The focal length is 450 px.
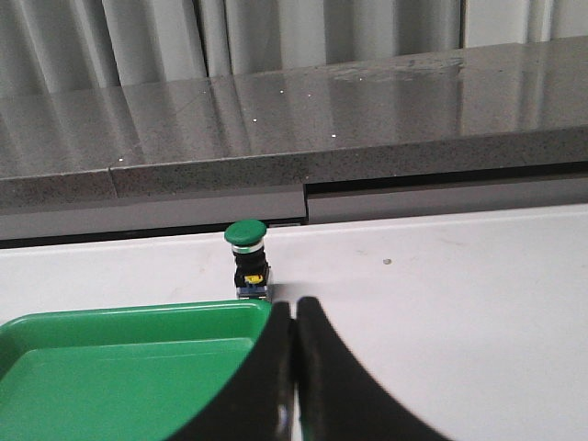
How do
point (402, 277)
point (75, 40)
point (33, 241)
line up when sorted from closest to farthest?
point (402, 277), point (33, 241), point (75, 40)

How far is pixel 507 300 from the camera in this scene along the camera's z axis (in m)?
0.398

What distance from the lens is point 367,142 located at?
51.7 centimetres

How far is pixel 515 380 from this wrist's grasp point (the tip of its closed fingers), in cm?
27.2

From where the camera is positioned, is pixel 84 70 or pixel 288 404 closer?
pixel 288 404

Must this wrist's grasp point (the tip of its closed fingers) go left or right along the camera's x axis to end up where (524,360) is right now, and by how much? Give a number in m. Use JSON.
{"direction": "right", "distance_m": 0.169}

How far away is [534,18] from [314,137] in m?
0.754

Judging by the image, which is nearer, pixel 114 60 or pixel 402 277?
pixel 402 277

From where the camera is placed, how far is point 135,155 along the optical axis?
0.577 m

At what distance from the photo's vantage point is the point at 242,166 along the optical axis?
1.722 ft

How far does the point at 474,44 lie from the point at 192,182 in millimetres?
828

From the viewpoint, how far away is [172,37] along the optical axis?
3.529ft

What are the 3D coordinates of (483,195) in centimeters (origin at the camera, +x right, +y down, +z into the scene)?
(22.9, -1.7, 54.0)

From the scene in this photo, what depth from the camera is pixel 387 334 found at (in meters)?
0.376

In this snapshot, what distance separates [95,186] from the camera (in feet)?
1.797

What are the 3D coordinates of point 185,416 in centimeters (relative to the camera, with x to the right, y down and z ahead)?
(-7.6, 14.8, 32.5)

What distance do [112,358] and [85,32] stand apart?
0.948 metres

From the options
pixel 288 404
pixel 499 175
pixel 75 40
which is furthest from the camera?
pixel 75 40

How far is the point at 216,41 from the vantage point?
42.11 inches

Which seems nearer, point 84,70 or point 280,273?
point 280,273

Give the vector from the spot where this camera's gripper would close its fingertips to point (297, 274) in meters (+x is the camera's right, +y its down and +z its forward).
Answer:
(0.003, 0.035, 0.353)

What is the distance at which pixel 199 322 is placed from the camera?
0.392 metres

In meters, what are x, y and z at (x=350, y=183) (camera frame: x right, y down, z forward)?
(0.073, -0.033, 0.552)

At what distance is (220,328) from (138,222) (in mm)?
249

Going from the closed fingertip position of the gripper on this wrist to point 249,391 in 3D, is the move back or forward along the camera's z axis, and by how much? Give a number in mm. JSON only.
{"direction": "back", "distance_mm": 43}

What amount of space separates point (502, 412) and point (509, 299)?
12.5 cm

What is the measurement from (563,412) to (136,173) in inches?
18.39
